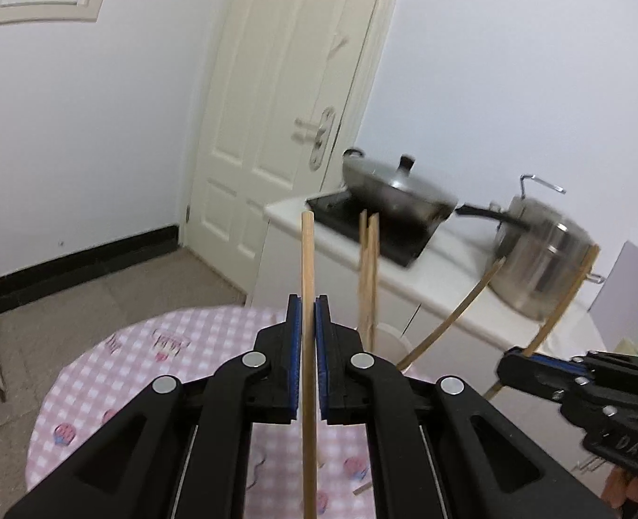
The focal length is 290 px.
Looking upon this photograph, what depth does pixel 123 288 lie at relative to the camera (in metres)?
1.25

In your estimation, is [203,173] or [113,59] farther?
[203,173]

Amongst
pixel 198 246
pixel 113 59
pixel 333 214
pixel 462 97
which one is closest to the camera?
pixel 333 214

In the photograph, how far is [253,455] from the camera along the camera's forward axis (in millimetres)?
258

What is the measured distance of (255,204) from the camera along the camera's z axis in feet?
4.36

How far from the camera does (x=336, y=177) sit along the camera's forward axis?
1064 millimetres

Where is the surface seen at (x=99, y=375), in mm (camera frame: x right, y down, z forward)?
(-263, 150, 258)

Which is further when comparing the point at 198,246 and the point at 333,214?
the point at 198,246

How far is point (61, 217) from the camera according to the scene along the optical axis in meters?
1.00

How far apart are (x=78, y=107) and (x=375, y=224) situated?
54.32 inches

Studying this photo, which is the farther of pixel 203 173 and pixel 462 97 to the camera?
pixel 203 173

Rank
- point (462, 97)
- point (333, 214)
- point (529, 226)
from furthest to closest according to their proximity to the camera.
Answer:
point (462, 97) → point (333, 214) → point (529, 226)

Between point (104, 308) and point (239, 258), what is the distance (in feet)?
2.50

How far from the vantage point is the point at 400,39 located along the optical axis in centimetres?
76.5

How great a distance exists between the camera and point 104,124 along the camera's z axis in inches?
38.75

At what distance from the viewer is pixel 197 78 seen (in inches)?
49.59

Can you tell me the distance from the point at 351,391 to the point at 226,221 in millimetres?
1496

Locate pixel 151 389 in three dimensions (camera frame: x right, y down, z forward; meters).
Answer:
(-0.045, 0.037, 0.064)

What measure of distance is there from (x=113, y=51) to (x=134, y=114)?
35.8cm

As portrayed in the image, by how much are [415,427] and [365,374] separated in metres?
0.02

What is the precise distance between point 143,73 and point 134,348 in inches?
53.62

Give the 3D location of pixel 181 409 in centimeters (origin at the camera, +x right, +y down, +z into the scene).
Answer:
(-3.6, 4.1, 6.4)

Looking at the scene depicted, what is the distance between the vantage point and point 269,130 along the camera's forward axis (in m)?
1.16
